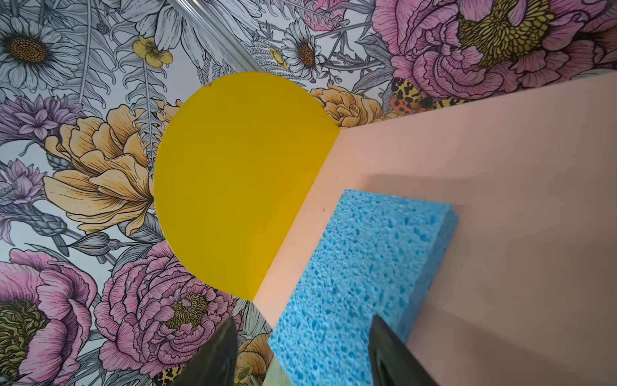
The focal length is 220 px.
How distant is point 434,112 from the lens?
0.165 m

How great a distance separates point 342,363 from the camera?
0.365 ft

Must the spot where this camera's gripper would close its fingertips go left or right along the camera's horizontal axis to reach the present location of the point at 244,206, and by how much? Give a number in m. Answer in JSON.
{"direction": "left", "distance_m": 0.052}

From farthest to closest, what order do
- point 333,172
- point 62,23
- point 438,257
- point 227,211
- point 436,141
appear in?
point 62,23 → point 333,172 → point 227,211 → point 436,141 → point 438,257

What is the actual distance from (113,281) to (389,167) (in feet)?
1.974

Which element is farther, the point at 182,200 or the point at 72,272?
the point at 72,272

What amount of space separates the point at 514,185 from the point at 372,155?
0.099m

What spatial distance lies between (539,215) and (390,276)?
0.070m

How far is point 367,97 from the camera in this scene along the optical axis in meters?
0.506

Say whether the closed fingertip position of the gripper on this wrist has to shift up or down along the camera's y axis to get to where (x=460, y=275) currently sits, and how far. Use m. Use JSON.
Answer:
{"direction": "up", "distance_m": 0.017}

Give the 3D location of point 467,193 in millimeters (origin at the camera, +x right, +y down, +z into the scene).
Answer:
(93, -6, 121)

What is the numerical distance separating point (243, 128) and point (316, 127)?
0.259 feet

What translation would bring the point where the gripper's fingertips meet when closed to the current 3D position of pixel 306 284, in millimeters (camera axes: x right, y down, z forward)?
(4, 2, 57)

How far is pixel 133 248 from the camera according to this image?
49.0cm

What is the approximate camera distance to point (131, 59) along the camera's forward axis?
0.456m

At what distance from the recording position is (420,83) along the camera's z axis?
413 mm

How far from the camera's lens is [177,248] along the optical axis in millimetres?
173

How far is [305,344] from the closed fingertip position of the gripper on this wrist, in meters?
0.047

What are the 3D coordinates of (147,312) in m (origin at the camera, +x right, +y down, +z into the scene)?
(-0.373, 0.242, 0.517)

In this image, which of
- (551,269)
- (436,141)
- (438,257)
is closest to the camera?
(551,269)

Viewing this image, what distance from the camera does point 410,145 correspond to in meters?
0.166

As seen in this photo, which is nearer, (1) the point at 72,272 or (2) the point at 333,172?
(2) the point at 333,172

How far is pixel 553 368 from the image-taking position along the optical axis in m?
0.076

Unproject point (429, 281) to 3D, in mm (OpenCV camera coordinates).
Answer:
(67, 38, 113)

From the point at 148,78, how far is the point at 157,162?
1.492 feet

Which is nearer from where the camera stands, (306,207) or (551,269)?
(551,269)

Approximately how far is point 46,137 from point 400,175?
0.603 metres
